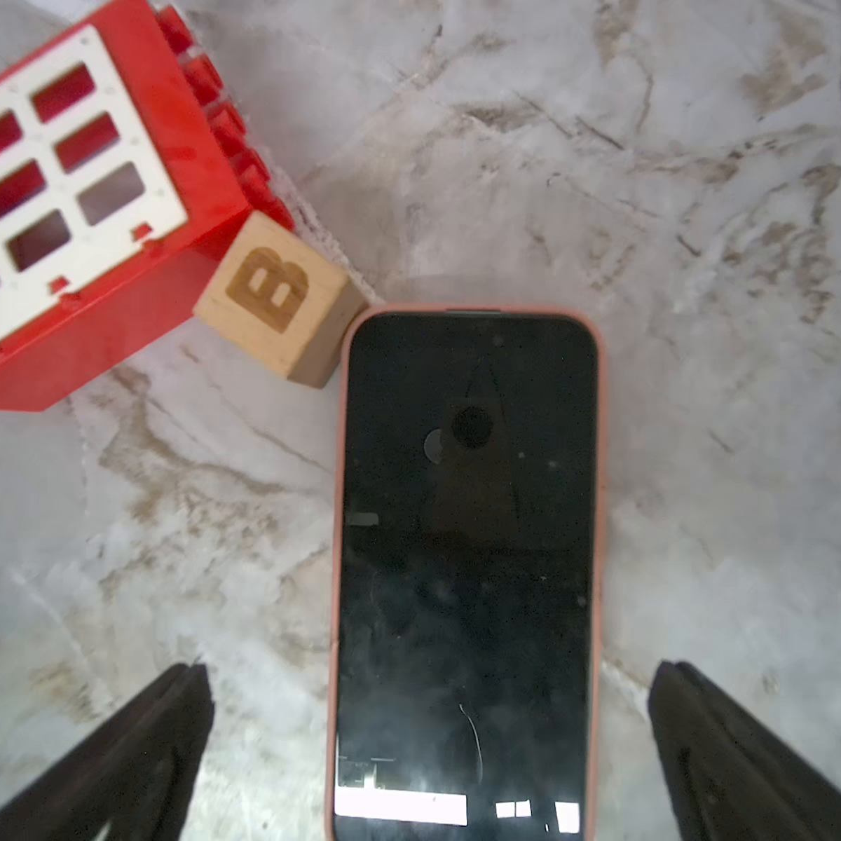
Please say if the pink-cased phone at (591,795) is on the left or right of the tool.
Right

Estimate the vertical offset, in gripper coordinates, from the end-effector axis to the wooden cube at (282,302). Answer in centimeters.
6.0cm up

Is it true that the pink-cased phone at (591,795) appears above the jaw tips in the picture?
No

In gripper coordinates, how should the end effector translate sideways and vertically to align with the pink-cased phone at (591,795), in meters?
0.042m to the right, then 0.053m down

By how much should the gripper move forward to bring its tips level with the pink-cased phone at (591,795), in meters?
0.009m

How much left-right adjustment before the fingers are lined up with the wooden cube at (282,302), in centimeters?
3.8cm to the left

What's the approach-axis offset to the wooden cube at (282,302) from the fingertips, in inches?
2.1in

